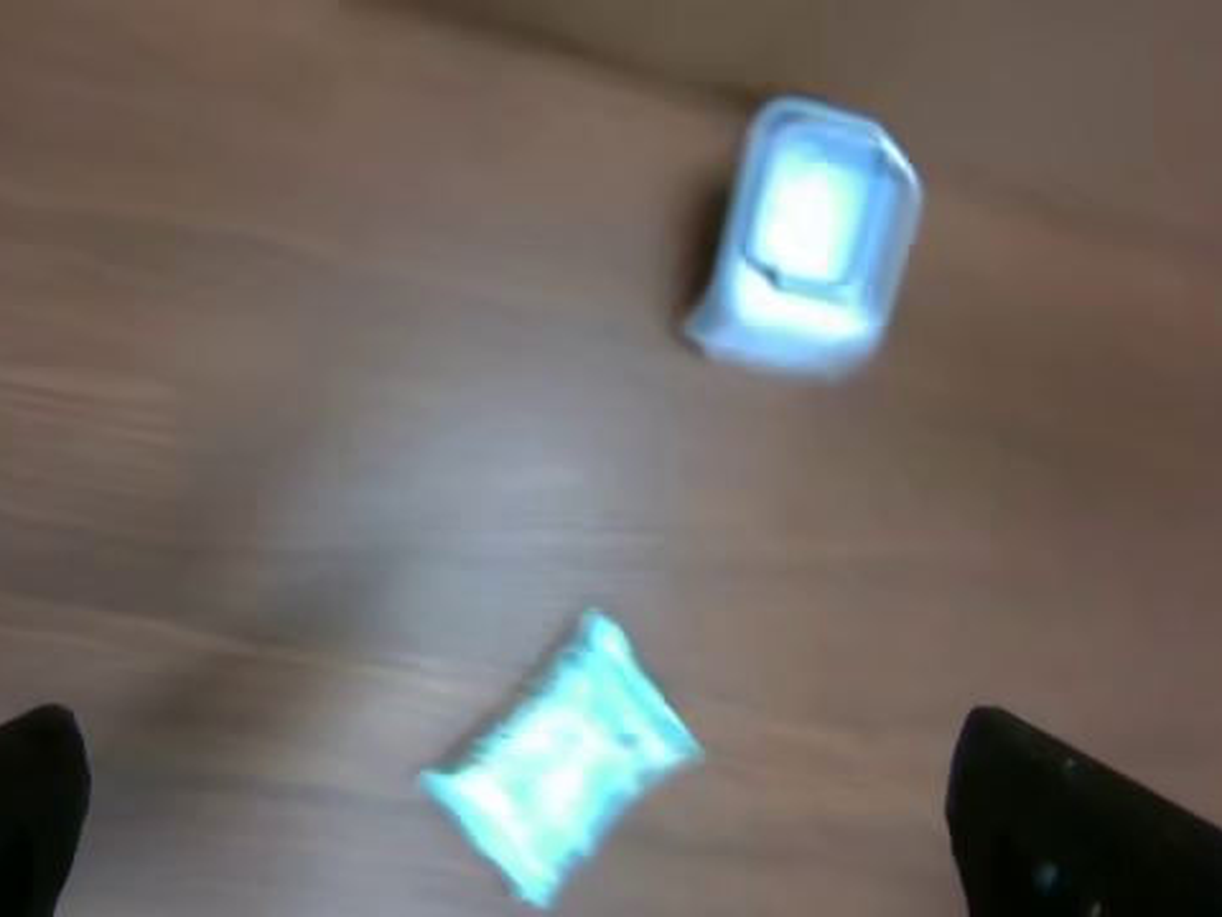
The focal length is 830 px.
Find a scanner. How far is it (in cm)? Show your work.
Position in the image: (805, 235)
Endpoints: (771, 369), (854, 112)
Span in the image = √((854 - 771)² + (369 - 112)²) = 270 px
Physical span ≈ 14.7 cm
Depth = focal length · physical span / span in the image = 830 · 14.7 / 270 = 45.2 cm
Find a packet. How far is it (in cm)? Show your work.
Position in the image: (563, 750)
Endpoints: (477, 846), (648, 678)
Span in the image = √((648 - 477)² + (846 - 678)²) = 240 px
Physical span ≈ 12.6 cm
Depth = focal length · physical span / span in the image = 830 · 12.6 / 240 = 43.6 cm
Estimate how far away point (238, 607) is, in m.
0.434
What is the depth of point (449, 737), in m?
0.449
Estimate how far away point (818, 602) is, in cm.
50.6
